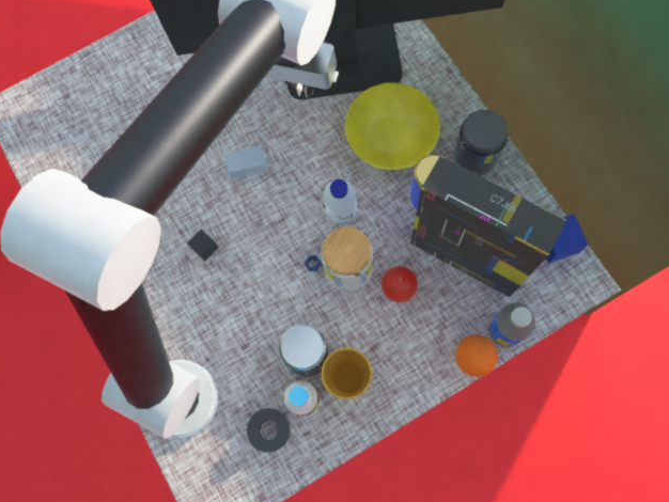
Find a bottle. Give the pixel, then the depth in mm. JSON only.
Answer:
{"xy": [301, 398], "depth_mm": 1131}

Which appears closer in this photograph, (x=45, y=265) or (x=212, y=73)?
(x=45, y=265)

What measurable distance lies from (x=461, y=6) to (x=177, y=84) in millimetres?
731

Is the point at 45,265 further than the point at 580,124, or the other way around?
the point at 580,124

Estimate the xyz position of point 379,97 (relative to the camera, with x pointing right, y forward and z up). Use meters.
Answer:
(0.084, 1.354, 0.285)

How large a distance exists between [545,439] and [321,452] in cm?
90.3

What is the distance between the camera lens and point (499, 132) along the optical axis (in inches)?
48.06

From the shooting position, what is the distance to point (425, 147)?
132.3 cm

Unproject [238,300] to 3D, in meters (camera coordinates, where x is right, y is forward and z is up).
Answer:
(-0.168, 1.292, -0.087)

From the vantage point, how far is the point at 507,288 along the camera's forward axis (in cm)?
123.3

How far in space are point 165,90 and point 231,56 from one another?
80mm

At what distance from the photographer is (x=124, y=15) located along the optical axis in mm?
2292

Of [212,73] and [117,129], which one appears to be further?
[117,129]

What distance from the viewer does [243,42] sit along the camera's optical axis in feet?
2.54

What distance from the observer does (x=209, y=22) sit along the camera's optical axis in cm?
124.0

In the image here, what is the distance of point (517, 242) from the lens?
101.2 centimetres

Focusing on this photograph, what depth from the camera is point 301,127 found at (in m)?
1.37

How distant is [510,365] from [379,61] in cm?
95.5

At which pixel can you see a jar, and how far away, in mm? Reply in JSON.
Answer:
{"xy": [481, 141], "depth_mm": 1218}
